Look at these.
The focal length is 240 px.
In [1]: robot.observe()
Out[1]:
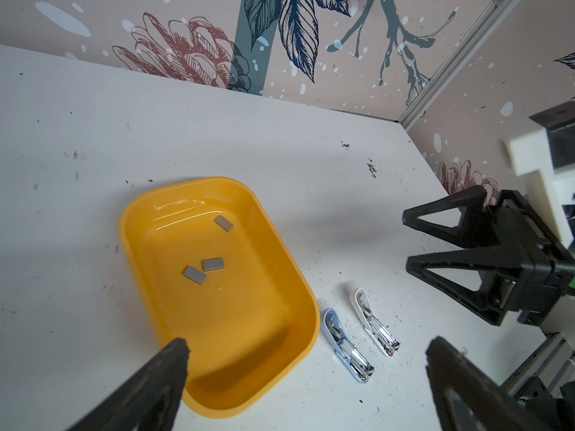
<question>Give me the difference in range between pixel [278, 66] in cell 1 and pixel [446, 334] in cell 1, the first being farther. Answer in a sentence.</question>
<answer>The offset in depth of pixel [278, 66] in cell 1 relative to pixel [446, 334] in cell 1 is 16.5cm.</answer>
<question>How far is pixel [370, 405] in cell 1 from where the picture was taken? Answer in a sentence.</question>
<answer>Pixel [370, 405] in cell 1 sits 32.7cm from the camera.</answer>
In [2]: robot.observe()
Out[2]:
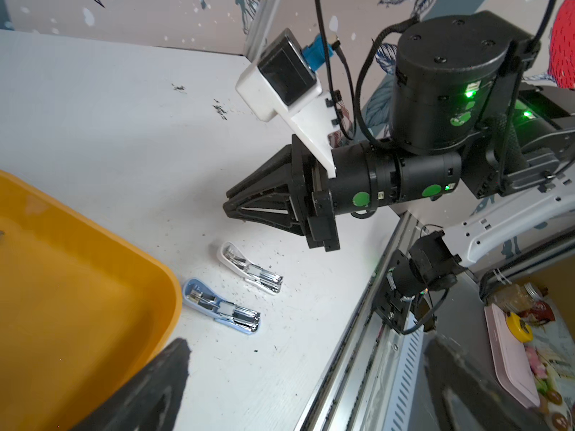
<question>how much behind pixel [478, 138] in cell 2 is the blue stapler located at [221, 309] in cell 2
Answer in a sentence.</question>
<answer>Measured from the camera, the blue stapler located at [221, 309] in cell 2 sits behind pixel [478, 138] in cell 2 by 14.6cm.</answer>
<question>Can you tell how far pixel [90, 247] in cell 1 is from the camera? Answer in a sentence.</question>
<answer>The camera is separated from pixel [90, 247] in cell 1 by 31.1cm.</answer>
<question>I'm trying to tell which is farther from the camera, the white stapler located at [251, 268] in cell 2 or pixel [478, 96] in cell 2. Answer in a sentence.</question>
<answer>Comparing pixel [478, 96] in cell 2 and the white stapler located at [251, 268] in cell 2, the more distant object is the white stapler located at [251, 268] in cell 2.</answer>
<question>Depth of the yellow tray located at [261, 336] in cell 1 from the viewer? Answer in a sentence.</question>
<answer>The yellow tray located at [261, 336] in cell 1 is at a depth of 32.5cm.</answer>
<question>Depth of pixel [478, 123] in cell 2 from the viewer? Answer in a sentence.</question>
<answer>Measured from the camera, pixel [478, 123] in cell 2 is 15.6cm away.</answer>
